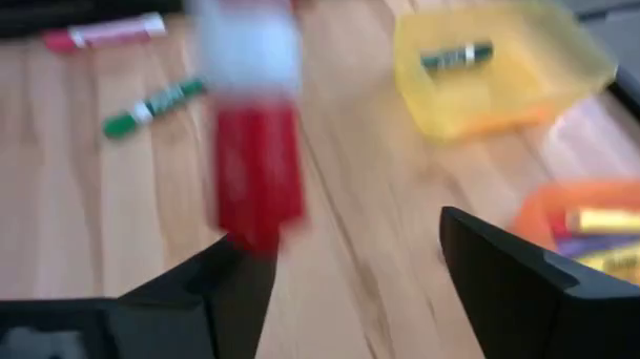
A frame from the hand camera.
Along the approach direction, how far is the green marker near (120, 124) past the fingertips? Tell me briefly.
21.2 cm more.
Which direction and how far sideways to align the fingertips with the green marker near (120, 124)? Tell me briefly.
My estimate is 21.0 cm to the left.
